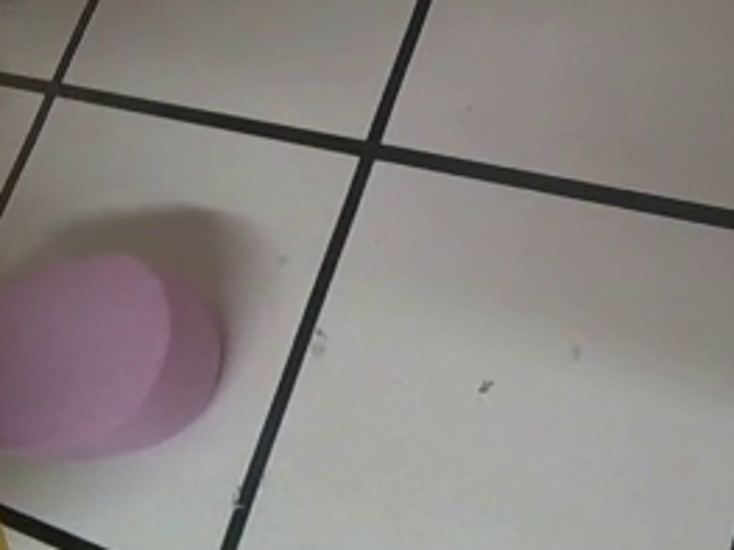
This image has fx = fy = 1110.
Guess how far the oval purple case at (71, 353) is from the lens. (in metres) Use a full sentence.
The oval purple case at (71, 353) is at a depth of 0.248 metres.

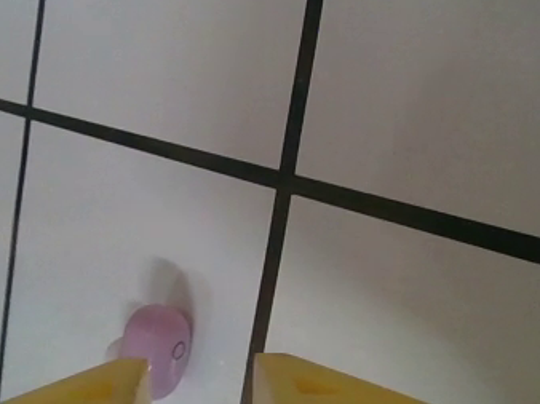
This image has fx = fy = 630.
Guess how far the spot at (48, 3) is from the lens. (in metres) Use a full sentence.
The spot at (48, 3) is at a depth of 0.180 metres.

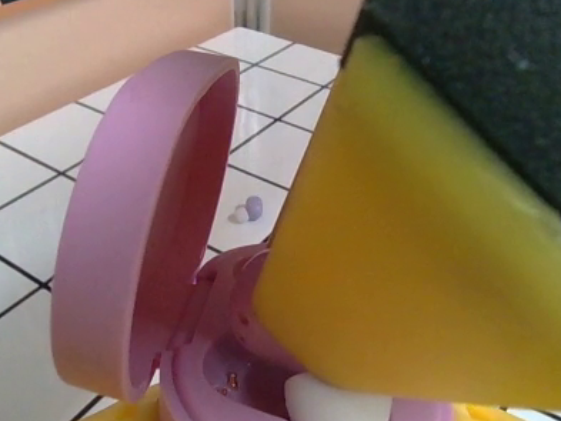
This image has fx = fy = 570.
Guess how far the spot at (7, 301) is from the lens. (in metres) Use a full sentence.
The spot at (7, 301) is at a depth of 0.382 metres.

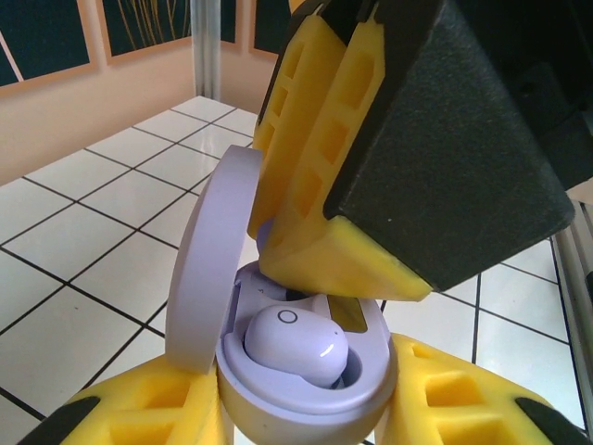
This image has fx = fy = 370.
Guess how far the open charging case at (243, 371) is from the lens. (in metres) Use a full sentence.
The open charging case at (243, 371) is at a depth of 0.066 metres.

